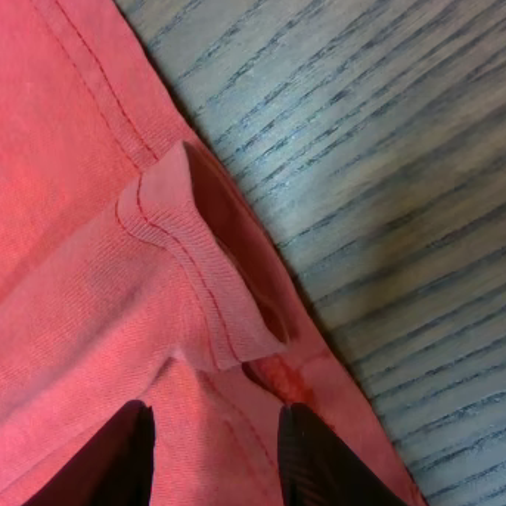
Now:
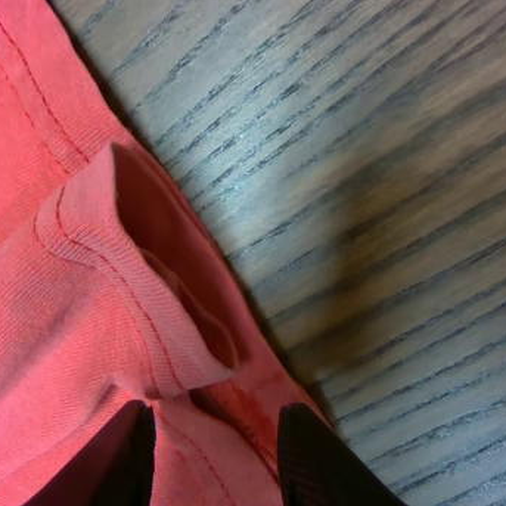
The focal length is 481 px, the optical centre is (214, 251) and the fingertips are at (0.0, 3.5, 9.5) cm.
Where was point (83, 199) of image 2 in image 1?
[161, 188]
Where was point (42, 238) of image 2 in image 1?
[123, 221]
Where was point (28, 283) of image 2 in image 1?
[108, 262]
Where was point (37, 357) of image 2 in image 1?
[107, 331]
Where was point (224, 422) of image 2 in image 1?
[272, 394]
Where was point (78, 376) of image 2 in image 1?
[143, 348]
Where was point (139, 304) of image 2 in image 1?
[204, 283]
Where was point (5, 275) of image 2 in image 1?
[87, 254]
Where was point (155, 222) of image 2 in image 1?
[214, 212]
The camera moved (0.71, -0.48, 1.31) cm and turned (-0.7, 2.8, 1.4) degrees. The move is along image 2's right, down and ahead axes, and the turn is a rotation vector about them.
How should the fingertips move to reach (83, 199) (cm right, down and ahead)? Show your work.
In image 1: (161, 188)
Lens distortion: small
Corrected for the turn = (161, 188) rotated by (0.7, -2.8, -1.4) degrees = (135, 183)
Parallax in x = 135 - 83 = 52 px
Pixels from centre = 135 - 214 = -79 px
Depth = (focal length × move right - pixels from centre × move ahead) / parallax = (481 × 0.71 - (-79) × 1.31) / 52 = (341.51 - (-103.49)) / 52 = 445 / 52 = 8.6 cm
Right of the camera = (x - centre x) × depth / focal length = (83 - 214) × 8.6 / 481 = -2.3 cm
Down from the camera = (y - centre y) × depth / focal length = (199 - 251) × 8.6 / 481 = -0.9 cm
Offset = (right, down, depth) - fingertips = (-2.3, -0.9, 8.6) - (0.0, 3.5, 9.5) = (-2.3, -4.4, -0.9) cm
Would closing now pinch that exact spot? no
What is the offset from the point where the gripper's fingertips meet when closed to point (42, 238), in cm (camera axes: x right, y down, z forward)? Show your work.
In image 1: (123, 221)
Lens distortion: small
Corrected for the turn = (123, 221) rotated by (0.7, -2.8, -1.4) degrees = (98, 217)
Parallax in x = 98 - 42 = 56 px
Pixels from centre = 98 - 214 = -116 px
Depth = (focal length × move right - pixels from centre × move ahead) / parallax = (481 × 0.71 - (-116) × 1.31) / 56 = (341.51 - (-151.96)) / 56 = 493.47 / 56 = 8.8 cm
Right of the camera = (x - centre x) × depth / focal length = (42 - 214) × 8.8 / 481 = -3.1 cm
Down from the camera = (y - centre y) × depth / focal length = (238 - 251) × 8.8 / 481 = -0.2 cm
Offset = (right, down, depth) - fingertips = (-3.1, -0.2, 8.8) - (0.0, 3.5, 9.5) = (-3.1, -3.7, -0.7) cm
Would closing now pinch that exact spot? no
